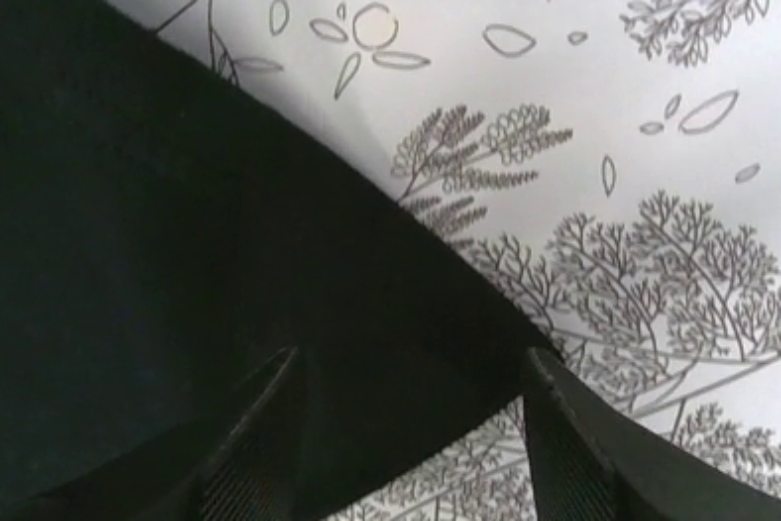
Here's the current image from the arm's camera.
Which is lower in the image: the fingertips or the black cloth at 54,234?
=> the fingertips
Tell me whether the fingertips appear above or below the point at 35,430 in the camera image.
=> above
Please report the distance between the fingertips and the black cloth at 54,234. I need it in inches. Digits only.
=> 3.1
